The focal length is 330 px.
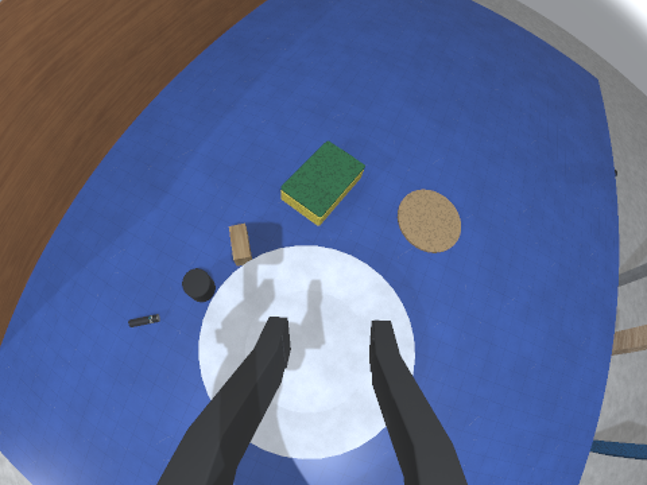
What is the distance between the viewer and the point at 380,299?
0.419 m

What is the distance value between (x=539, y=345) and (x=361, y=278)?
12.08 inches

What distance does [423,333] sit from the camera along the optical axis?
0.420 m

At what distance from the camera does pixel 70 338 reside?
367mm

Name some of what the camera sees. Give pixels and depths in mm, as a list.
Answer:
- plate (322,341): 402 mm
- battery (144,321): 381 mm
- cylinder (198,284): 385 mm
- block (240,244): 413 mm
- sponge (322,182): 448 mm
- coaster (429,221): 477 mm

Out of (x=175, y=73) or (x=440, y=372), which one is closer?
(x=440, y=372)

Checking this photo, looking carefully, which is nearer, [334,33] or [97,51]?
[97,51]

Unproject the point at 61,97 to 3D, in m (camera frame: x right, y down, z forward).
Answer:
(-0.417, -0.228, 0.381)

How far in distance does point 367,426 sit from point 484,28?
99.0 cm

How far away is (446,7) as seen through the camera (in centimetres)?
74.8

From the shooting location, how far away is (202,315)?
0.402 metres

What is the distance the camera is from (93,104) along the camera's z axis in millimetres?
457

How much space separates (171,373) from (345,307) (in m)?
0.241

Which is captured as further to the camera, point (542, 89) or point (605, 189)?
point (542, 89)

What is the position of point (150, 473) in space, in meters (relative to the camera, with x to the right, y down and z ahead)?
(-0.230, 0.292, 0.318)

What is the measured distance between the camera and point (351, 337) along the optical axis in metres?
0.407

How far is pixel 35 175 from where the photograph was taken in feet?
1.305

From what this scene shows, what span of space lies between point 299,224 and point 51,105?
444 millimetres
